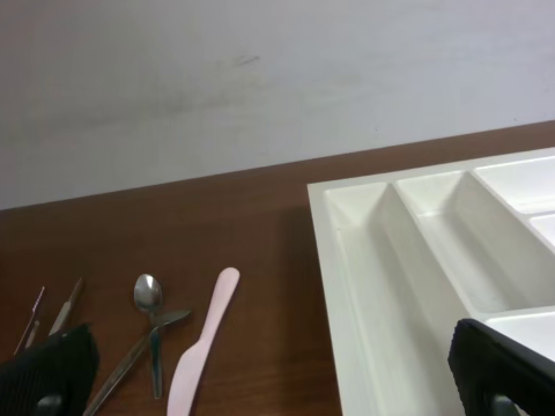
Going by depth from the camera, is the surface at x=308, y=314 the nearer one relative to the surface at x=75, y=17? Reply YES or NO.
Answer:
YES
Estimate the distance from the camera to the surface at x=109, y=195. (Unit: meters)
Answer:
Its depth is about 0.624 m.
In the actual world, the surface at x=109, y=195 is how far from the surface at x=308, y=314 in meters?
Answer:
About 0.440 m, straight-line.
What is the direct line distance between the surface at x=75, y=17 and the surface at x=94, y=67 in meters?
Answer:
Best guess: 0.068 m.
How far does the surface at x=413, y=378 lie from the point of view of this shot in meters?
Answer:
Depth: 0.268 m.
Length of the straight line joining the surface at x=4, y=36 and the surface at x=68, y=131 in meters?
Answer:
~0.152 m
